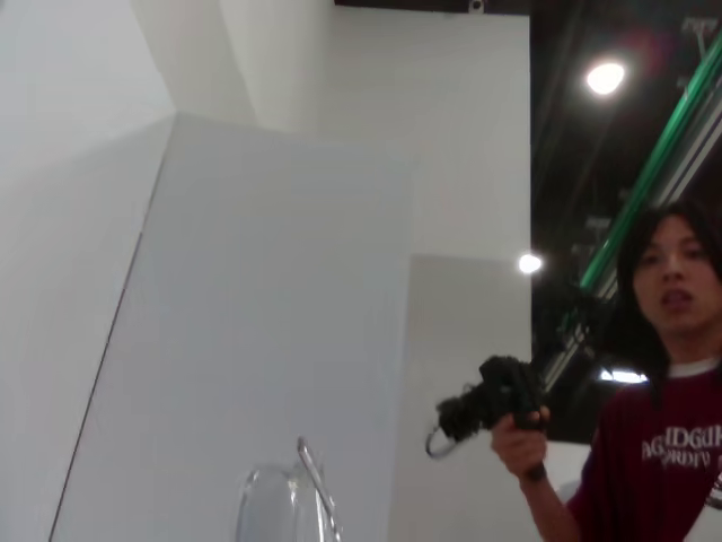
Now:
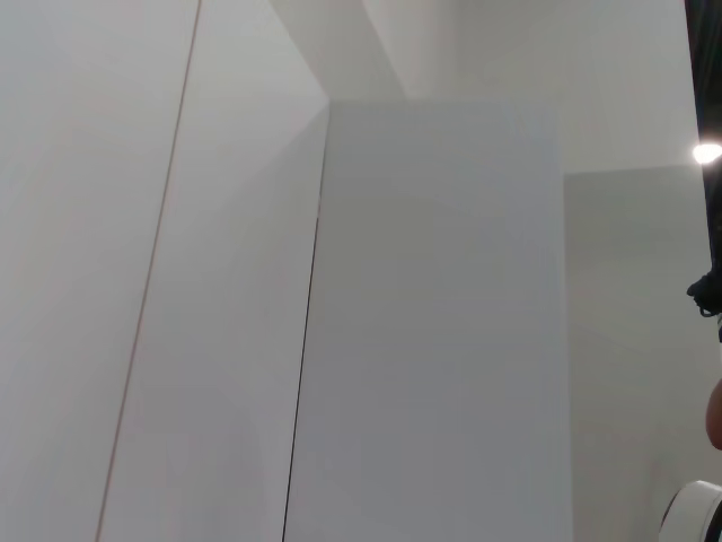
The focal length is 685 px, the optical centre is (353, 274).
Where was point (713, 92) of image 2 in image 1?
[537, 209]
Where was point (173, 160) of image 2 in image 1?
out of view
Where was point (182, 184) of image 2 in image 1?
out of view
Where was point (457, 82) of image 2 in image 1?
[313, 147]
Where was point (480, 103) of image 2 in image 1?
[337, 145]
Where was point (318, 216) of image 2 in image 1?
[142, 233]
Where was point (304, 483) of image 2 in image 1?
out of view
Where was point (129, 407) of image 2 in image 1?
out of view
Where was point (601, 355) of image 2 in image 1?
[422, 435]
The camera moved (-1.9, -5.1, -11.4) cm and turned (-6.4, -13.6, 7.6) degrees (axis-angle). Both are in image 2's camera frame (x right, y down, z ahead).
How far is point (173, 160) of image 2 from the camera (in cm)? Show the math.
Match in image 1: out of view, so can't triangulate
Depth by eye ≈ 76.0 cm
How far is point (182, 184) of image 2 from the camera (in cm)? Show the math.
Match in image 1: out of view, so can't triangulate
Depth by eye ≈ 77.5 cm
